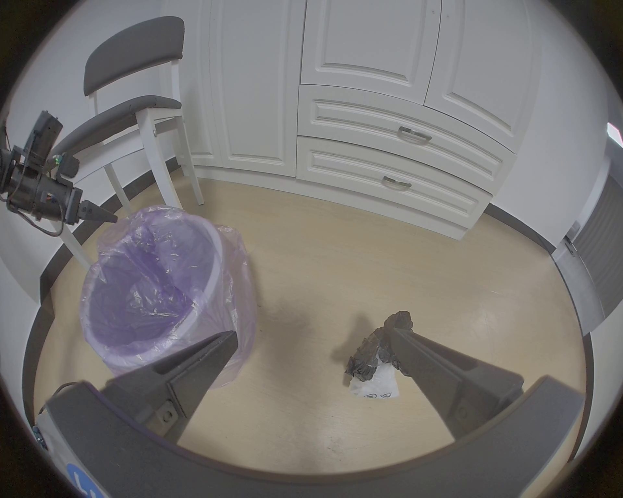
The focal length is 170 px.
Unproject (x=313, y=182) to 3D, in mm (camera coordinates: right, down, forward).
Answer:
(10, -285, 693)

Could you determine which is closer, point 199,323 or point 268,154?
point 199,323

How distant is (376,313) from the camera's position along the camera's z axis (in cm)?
39.6

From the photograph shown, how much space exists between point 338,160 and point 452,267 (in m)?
0.59

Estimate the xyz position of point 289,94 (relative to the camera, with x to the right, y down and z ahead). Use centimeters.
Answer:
(-7.5, -53.0, 44.9)

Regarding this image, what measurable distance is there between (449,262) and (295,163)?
0.72 m

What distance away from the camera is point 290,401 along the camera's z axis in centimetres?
25.3

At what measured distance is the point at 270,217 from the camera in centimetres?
62.8

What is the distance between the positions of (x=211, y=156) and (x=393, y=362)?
1.04 m

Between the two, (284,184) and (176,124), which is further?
(284,184)

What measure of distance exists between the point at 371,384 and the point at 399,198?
620mm

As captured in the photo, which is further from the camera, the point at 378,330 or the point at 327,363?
the point at 327,363

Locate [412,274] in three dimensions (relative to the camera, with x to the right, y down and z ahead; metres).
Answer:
(0.323, 0.079, 0.489)

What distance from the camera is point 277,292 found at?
41.9 cm

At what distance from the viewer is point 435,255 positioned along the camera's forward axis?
0.56 meters

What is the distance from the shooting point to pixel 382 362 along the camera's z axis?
23.1 cm

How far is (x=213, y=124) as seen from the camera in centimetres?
58.4

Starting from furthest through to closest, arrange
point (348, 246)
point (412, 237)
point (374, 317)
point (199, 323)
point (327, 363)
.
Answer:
point (412, 237) → point (348, 246) → point (374, 317) → point (327, 363) → point (199, 323)

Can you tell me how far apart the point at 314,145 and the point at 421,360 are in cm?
66.7

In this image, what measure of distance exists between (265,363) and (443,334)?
453 mm

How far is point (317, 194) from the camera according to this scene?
72.9 cm

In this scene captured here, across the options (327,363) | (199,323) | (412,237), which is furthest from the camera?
(412,237)

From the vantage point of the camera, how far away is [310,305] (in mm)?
402
